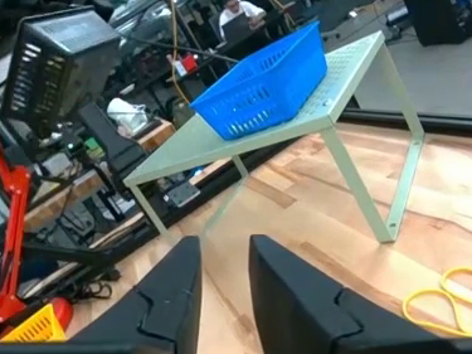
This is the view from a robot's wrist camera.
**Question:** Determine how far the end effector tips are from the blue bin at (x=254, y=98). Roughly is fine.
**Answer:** 32 cm

